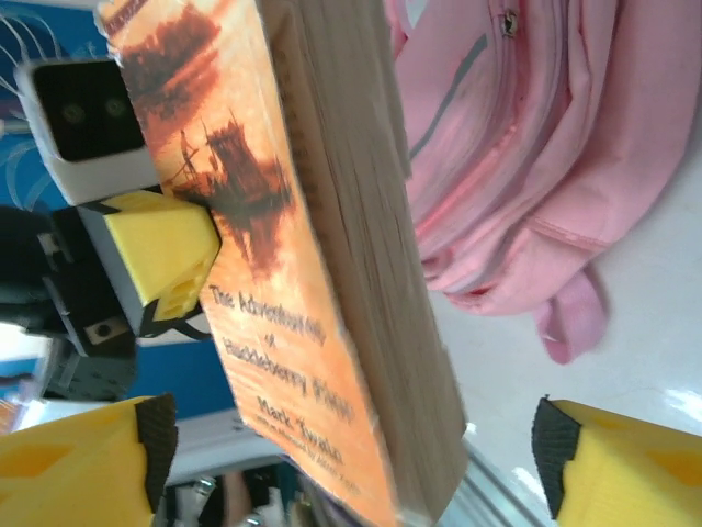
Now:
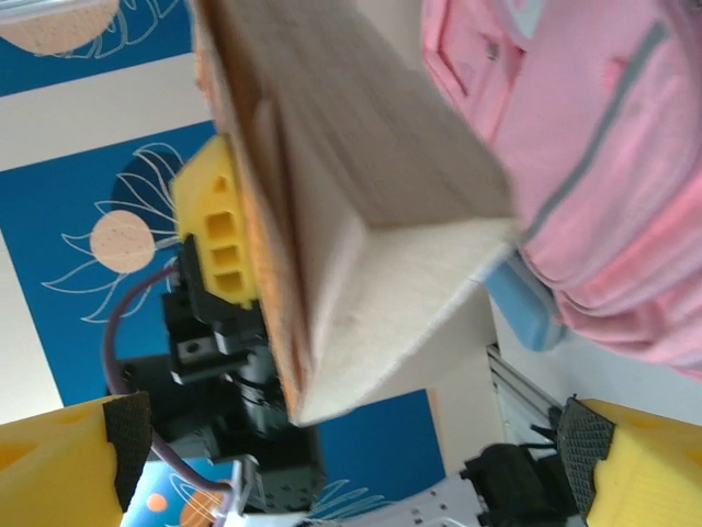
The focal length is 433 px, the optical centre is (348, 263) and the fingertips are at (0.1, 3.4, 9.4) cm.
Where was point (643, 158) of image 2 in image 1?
[459, 131]
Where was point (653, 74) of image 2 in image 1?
[475, 70]
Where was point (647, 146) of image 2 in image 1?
[463, 123]
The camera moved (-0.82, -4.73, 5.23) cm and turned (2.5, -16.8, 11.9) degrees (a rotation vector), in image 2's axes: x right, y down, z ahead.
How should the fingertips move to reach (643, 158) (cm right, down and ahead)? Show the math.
In image 1: (459, 131)
Lens distortion: small
Corrected for the turn = (459, 131) rotated by (-2.5, 16.8, -11.9) degrees = (573, 101)
Shift in x = 573 - 643 = -70 px
Pixels from centre = 573 - 348 = 225 px
Depth = (focal length · move right - pixels from centre · move ahead) / shift = (433 · (-0.82) - 225 · 5.23) / (-70) = (-355.06 - 1176.75) / (-70) = -1531.81 / (-70) = 21.9 cm
Right of the camera ≈ 15.1 cm
Down from the camera ≈ -5.4 cm
From the fingertips = (right, down, depth) - fingertips = (15.1, -5.4, 21.9) - (0.1, 3.4, 9.4) = (15.0, -8.8, 12.5) cm
Between the fingers? no
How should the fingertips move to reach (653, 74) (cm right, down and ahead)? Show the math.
In image 1: (475, 70)
Lens distortion: small
Corrected for the turn = (475, 70) rotated by (-2.5, 16.8, -11.9) degrees = (576, 31)
Shift in x = 576 - 653 = -77 px
Pixels from centre = 576 - 348 = 228 px
Depth = (focal length · move right - pixels from centre · move ahead) / shift = (433 · (-0.82) - 228 · 5.23) / (-77) = (-355.06 - 1192.44) / (-77) = -1547.5 / (-77) = 20.1 cm
Right of the camera ≈ 14.4 cm
Down from the camera ≈ -8.9 cm
From the fingertips = (right, down, depth) - fingertips = (14.4, -8.9, 20.1) - (0.1, 3.4, 9.4) = (14.3, -12.3, 10.7) cm
Between the fingers? no
